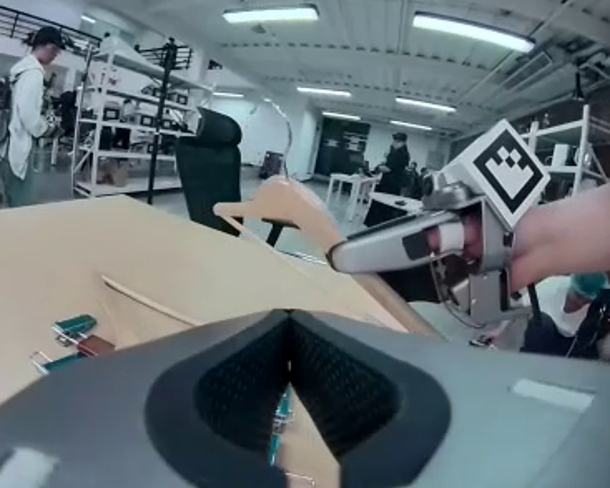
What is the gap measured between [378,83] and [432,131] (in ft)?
4.790

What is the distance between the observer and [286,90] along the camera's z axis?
13.370 feet

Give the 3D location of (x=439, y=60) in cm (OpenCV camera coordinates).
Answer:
(214.7, -266.7, 294.5)

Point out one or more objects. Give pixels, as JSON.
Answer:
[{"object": "tall black pronged stand", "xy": [168, 67]}]

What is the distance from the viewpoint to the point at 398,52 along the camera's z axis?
9.998ft

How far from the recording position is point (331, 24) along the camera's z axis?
2552mm

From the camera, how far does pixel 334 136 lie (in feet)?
15.100

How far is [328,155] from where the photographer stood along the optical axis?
15.600ft

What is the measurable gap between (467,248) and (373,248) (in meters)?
0.076

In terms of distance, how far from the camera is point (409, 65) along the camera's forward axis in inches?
124.32

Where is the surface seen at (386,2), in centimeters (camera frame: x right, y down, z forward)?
(96.1, -252.5, 186.8)

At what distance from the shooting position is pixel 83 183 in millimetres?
2399

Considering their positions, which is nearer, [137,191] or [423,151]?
[137,191]

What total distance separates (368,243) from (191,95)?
4500 mm

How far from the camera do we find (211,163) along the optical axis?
1.014 meters

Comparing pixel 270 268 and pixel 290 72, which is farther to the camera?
pixel 290 72

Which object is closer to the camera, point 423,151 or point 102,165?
point 102,165

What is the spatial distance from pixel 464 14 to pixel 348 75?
2546 millimetres
